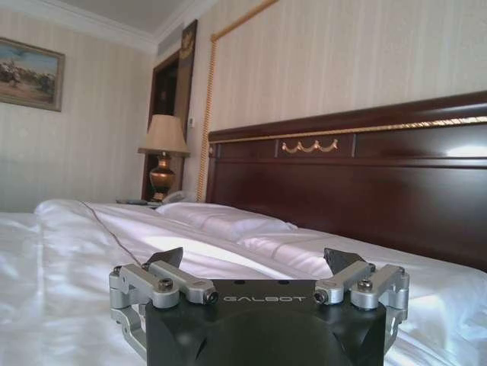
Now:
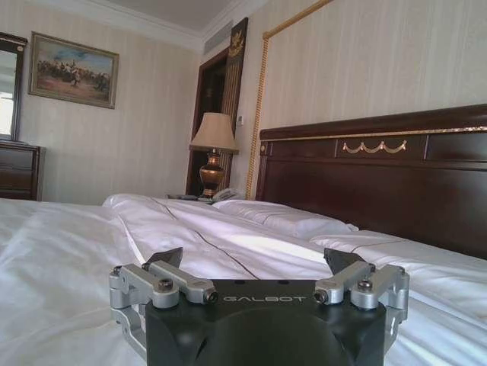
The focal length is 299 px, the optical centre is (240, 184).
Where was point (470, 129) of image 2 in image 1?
[389, 127]
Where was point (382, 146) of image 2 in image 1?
[316, 145]
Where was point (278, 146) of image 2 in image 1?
[225, 147]
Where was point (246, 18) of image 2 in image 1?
[196, 20]
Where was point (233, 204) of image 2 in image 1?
[178, 207]
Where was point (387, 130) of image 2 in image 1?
[321, 129]
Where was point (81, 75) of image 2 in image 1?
[22, 75]
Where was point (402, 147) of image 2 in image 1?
[334, 146]
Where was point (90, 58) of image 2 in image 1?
[31, 57]
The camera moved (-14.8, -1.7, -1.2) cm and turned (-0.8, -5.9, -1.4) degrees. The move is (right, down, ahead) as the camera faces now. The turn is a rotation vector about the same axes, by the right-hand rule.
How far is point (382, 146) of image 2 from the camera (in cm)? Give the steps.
Same point in image 1: (316, 145)
Lens distortion: small
Without the rotation = (316, 145) rotated by (0.8, 5.9, 1.4) degrees = (351, 142)
Disparity in x = 351 - 382 = -31 px
Pixels from centre = 351 - 240 = 111 px
Depth = (focal length * move right - pixels from centre * move ahead) / disparity = (299 * (-14.8) - 111 * (-1.2)) / (-31) = (-4425.2 - (-133.2)) / (-31) = -4292 / (-31) = 138.5 cm
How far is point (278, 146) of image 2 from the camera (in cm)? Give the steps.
Same point in image 1: (225, 147)
Lens distortion: small
Without the rotation = (225, 147) rotated by (0.8, 5.9, 1.4) degrees = (257, 143)
Disparity in x = 257 - 278 = -21 px
Pixels from centre = 257 - 240 = 17 px
Depth = (focal length * move right - pixels from centre * move ahead) / disparity = (299 * (-14.8) - 17 * (-1.2)) / (-21) = (-4425.2 - (-20.4)) / (-21) = -4404.8 / (-21) = 209.8 cm
